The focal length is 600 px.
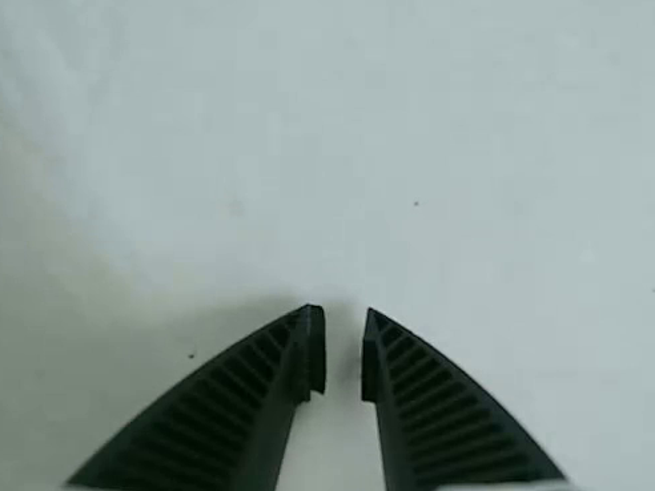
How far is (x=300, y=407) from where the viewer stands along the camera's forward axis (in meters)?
0.133

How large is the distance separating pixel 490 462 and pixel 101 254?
0.088 metres

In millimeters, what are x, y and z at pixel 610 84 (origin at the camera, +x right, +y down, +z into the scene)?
(60, -34, 126)

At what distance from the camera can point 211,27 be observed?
125 millimetres

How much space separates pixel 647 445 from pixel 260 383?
0.305ft

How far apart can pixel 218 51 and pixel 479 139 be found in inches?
2.27

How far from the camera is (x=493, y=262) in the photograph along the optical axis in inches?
5.09

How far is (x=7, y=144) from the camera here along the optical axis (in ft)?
0.416

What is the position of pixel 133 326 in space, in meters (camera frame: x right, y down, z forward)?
(-0.041, 0.017, 0.131)

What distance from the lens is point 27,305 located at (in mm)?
130

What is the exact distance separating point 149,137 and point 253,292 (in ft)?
0.127

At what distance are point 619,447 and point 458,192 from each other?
0.069m

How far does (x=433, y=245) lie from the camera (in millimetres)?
129

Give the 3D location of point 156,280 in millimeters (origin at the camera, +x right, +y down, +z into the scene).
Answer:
(-36, 7, 129)

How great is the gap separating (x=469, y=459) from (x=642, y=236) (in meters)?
0.072

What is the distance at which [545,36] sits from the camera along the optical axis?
0.409 feet

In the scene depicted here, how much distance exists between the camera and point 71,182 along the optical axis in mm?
126

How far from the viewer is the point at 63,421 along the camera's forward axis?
5.23 inches
